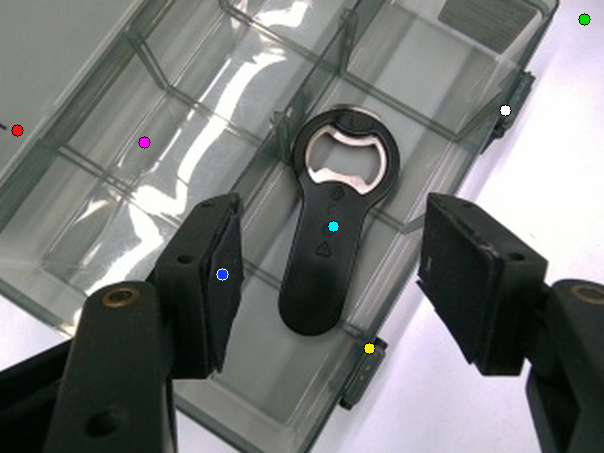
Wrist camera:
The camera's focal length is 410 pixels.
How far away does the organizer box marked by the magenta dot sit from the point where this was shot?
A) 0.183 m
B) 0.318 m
A
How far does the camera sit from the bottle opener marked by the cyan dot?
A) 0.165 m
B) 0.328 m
A
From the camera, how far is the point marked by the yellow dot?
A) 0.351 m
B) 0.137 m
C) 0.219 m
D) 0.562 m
B
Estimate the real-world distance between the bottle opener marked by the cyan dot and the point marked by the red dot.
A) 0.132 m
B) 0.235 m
A
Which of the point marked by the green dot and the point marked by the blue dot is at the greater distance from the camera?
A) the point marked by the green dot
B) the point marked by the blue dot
A
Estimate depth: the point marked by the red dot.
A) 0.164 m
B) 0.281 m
A
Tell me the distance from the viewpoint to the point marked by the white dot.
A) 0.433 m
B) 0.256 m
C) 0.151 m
C
